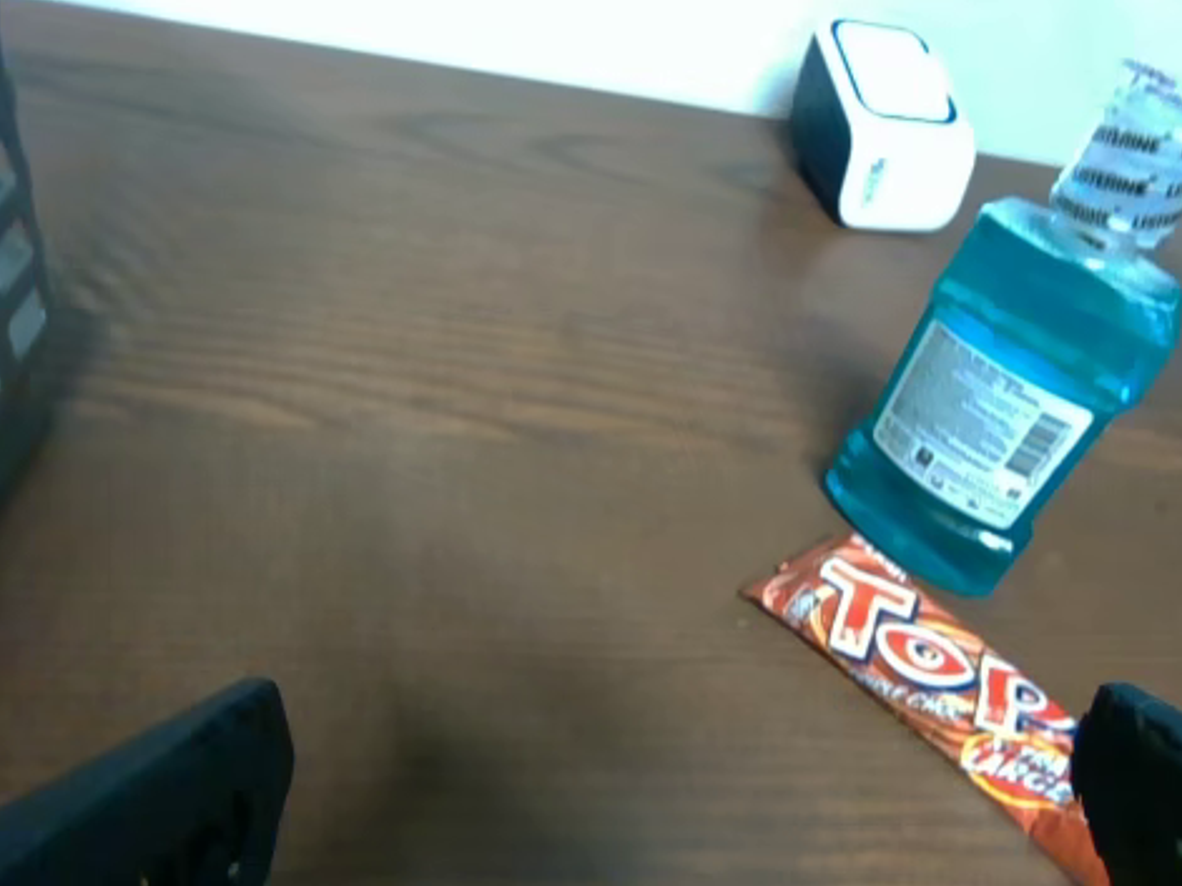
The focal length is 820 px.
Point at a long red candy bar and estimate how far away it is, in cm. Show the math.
Pixel: (849, 601)
Edges: (926, 738), (998, 654)
Span in the image = √((998 − 926)² + (738 − 654)²) = 111 px
True span ≈ 3.7 cm
Distance from the camera = focal length × true span / span in the image = 820 × 3.7 / 111 = 27.3 cm
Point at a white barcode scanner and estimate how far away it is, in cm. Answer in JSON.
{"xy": [882, 134], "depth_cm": 46.5}
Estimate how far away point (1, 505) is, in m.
0.251
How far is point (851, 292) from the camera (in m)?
0.453
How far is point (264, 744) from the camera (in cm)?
9.2
